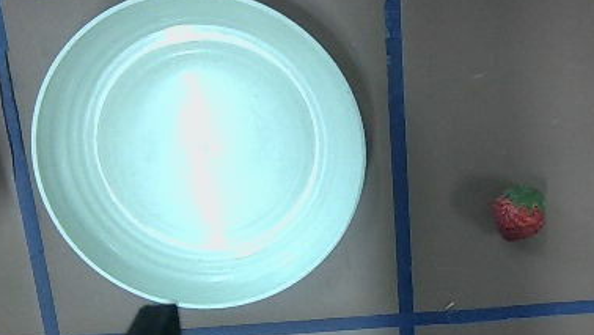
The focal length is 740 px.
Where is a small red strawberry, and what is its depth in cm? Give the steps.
Location: (519, 208)
Edges: (519, 186), (519, 239)
Span in pixels = 239 - 186 = 53 px
True span: about 3.3 cm
Depth = focal length * true span / span in pixels = 740 * 3.3 / 53 = 46.1 cm
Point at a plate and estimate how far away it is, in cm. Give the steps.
Location: (198, 132)
Edges: (80, 31), (315, 267)
Span in pixels = sqrt((315 - 80)^2 + (267 - 31)^2) = 333 px
True span: about 19.7 cm
Depth = focal length * true span / span in pixels = 740 * 19.7 / 333 = 43.8 cm
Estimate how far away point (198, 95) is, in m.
0.446
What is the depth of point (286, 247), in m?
0.465
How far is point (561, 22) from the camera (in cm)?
44.5
